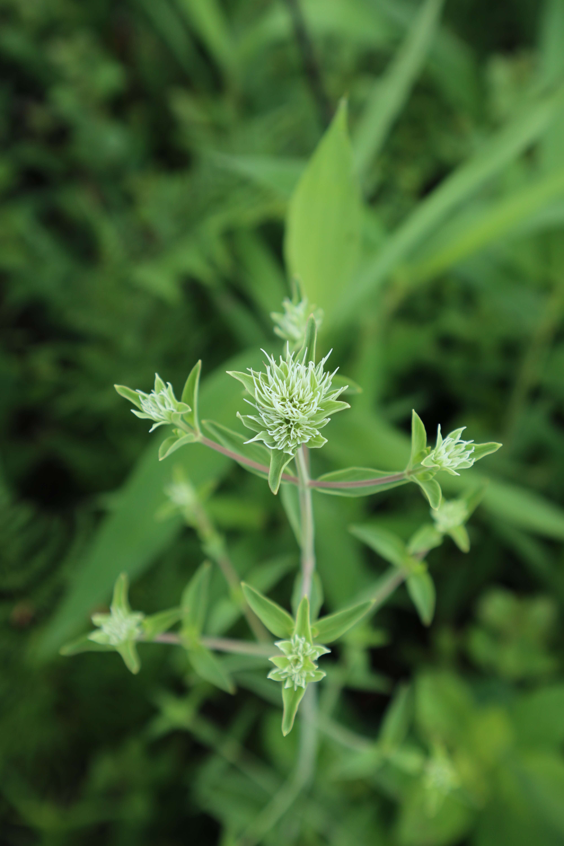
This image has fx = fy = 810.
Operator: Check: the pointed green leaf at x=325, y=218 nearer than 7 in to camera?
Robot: No
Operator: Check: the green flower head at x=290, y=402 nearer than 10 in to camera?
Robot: Yes
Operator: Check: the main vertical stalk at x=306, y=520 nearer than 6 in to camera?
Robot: No
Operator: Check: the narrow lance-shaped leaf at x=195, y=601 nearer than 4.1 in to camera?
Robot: No
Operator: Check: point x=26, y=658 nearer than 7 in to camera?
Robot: No
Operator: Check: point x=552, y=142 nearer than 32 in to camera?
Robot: Yes
